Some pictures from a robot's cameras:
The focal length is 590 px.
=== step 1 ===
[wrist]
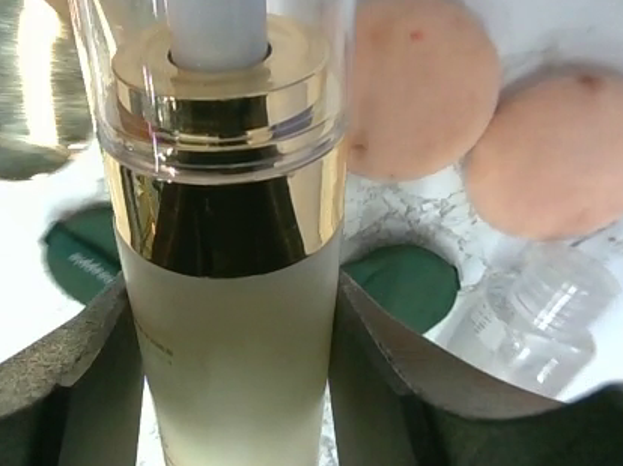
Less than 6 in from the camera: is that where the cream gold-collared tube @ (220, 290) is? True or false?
true
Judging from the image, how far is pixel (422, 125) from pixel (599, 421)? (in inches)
6 in
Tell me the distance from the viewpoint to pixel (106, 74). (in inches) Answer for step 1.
3 in
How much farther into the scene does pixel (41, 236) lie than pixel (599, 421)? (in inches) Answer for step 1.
7 in
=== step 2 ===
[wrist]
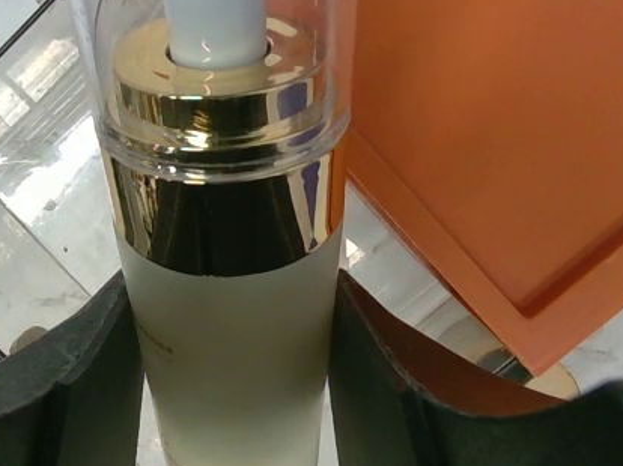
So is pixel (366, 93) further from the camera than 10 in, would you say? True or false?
false
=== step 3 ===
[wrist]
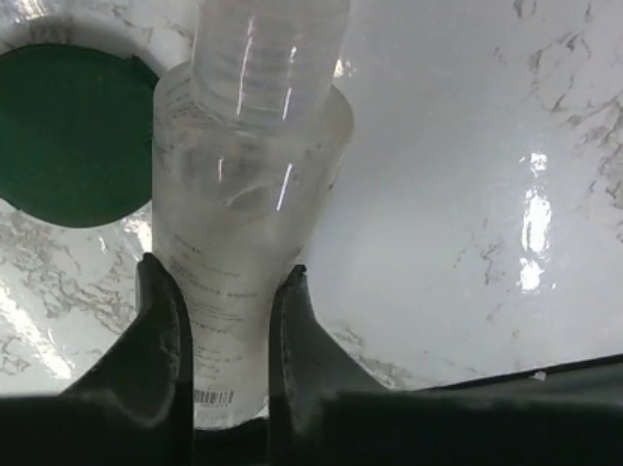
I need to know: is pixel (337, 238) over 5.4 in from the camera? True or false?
true
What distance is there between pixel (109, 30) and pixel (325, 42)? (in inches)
2 in
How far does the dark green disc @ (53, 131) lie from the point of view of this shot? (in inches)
5 in
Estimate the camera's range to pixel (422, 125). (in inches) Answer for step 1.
7 in
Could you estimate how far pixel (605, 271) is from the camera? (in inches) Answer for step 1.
8 in
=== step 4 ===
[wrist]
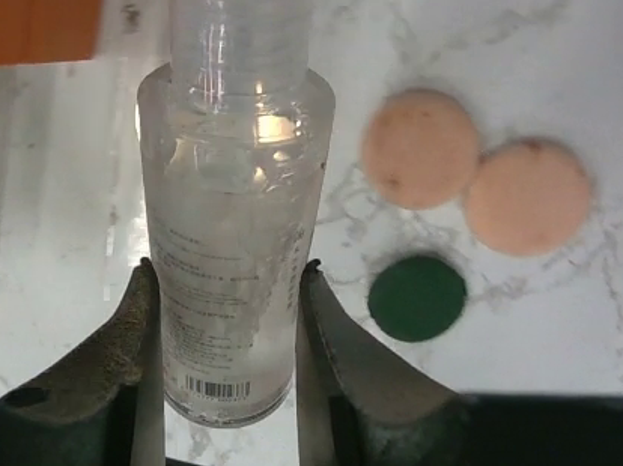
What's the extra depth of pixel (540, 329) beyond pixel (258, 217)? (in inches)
9 in
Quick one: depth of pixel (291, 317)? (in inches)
6 in
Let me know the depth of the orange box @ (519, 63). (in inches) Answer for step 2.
6 in
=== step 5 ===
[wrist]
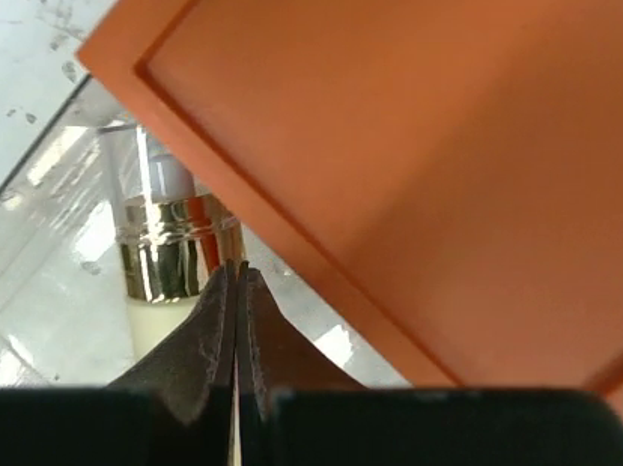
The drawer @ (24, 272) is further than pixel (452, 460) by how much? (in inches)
11 in
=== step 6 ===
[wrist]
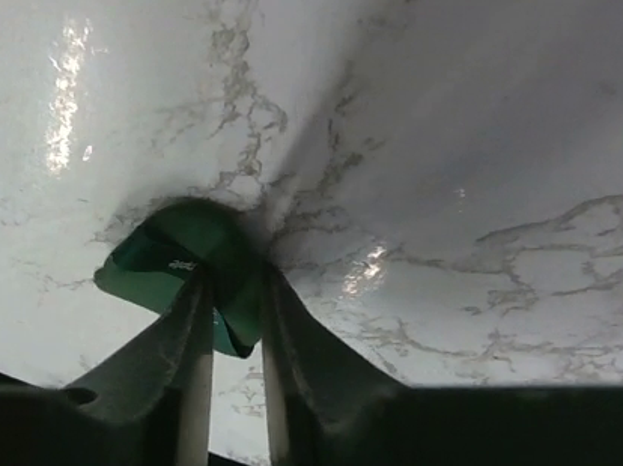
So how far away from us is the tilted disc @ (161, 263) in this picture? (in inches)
5 in
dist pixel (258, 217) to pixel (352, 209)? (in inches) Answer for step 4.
8 in
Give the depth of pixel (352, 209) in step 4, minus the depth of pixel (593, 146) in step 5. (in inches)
7 in
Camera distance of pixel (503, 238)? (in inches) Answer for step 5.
6 in
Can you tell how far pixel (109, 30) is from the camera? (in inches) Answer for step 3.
5 in
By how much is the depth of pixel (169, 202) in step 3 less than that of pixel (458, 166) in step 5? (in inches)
1 in
